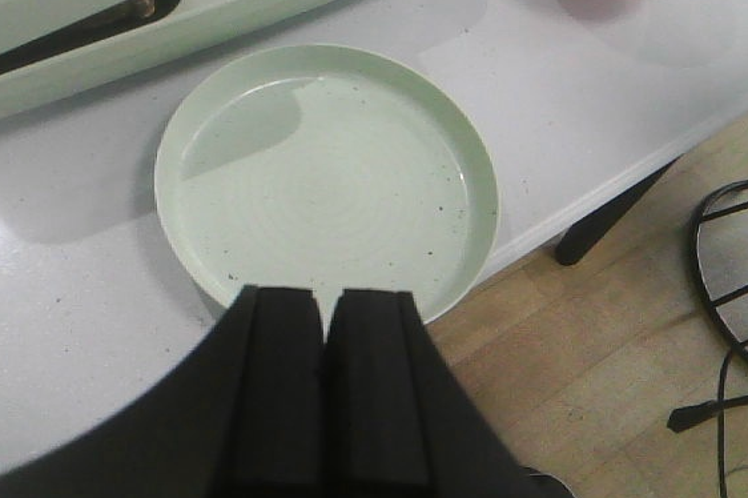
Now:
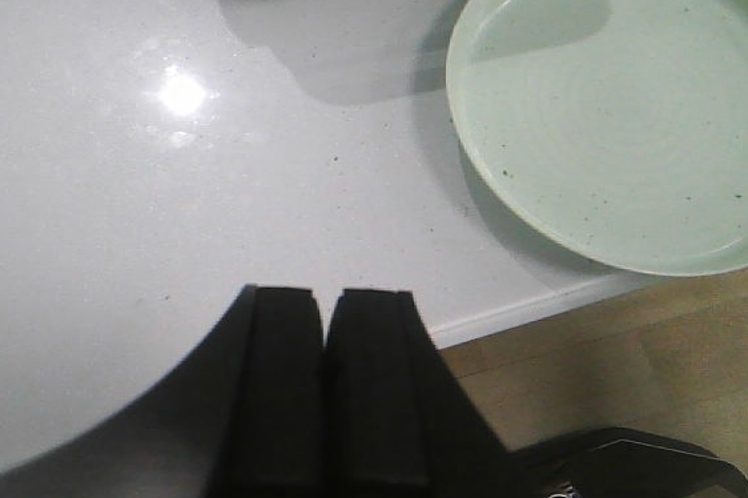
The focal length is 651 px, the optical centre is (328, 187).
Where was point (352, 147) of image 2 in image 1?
[76, 283]
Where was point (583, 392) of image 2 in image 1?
hidden
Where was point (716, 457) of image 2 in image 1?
[538, 473]
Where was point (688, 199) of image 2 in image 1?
[391, 265]
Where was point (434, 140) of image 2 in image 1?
[160, 259]
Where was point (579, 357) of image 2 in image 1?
hidden
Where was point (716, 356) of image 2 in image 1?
[517, 377]
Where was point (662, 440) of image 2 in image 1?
hidden
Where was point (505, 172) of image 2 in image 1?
[230, 276]
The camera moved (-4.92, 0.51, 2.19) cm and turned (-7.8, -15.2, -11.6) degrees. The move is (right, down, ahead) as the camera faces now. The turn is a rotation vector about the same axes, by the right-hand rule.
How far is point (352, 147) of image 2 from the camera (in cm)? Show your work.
Match in image 1: (76, 283)
Lens distortion: small
With the camera's turn undone = (76, 283) rotated by (7.8, 15.2, 11.6) degrees = (256, 158)
Disparity in x = 256 − 352 = -96 px
Pixels from centre = 256 − 328 = -72 px
Depth = (focal length × move right − pixels from centre × move ahead) / disparity = (651 × (-4.92) − (-72) × 2.19) / (-96) = (-3202.92 − (-157.68)) / (-96) = -3045.24 / (-96) = 31.7 cm
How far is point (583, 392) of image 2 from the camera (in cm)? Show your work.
Match in image 1: hidden, so can't triangulate
Depth ≈ 101.1 cm
